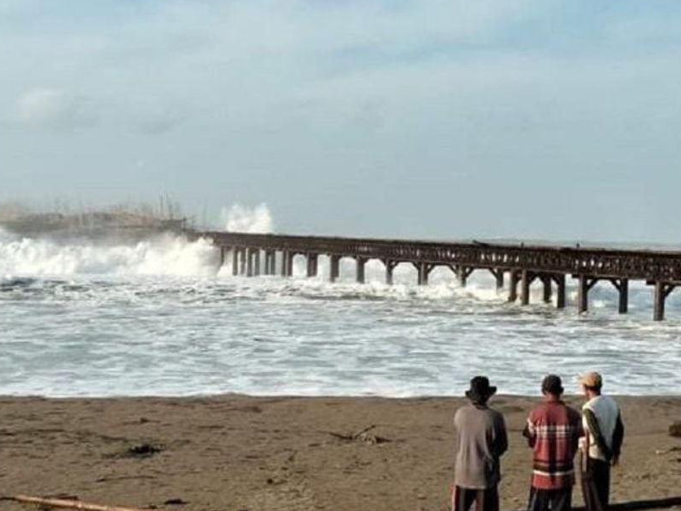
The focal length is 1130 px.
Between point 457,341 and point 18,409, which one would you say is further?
point 457,341

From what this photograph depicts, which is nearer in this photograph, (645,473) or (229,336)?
(645,473)

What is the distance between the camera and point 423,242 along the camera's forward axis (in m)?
61.8

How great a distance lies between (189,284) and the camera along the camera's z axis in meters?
61.9

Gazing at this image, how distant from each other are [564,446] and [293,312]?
100 ft

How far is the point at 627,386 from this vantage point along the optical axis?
20.9m

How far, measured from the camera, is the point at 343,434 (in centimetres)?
1507

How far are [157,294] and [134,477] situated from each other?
3876 cm

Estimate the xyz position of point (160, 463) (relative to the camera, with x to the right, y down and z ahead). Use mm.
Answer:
(-2114, 2437, 13271)

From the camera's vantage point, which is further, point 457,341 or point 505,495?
point 457,341

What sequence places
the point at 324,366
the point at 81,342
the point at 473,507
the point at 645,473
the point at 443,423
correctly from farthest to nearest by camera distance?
the point at 81,342
the point at 324,366
the point at 443,423
the point at 645,473
the point at 473,507

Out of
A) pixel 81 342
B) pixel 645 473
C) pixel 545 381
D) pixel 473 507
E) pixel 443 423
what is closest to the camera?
pixel 545 381

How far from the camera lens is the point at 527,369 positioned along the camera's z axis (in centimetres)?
2310

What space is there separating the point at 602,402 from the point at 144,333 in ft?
73.5

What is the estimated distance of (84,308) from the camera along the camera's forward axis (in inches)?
1596

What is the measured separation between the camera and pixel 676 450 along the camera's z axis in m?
14.1

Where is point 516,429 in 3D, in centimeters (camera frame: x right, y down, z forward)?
(241, 239, 1556)

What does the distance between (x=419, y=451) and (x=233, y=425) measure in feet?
10.1

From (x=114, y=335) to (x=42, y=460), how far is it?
16.1m

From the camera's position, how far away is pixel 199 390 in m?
19.7

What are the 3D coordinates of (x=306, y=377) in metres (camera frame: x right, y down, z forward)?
(-0.65, 2.31, 21.51)

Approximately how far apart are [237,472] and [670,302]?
46.0m

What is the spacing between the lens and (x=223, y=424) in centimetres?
1589
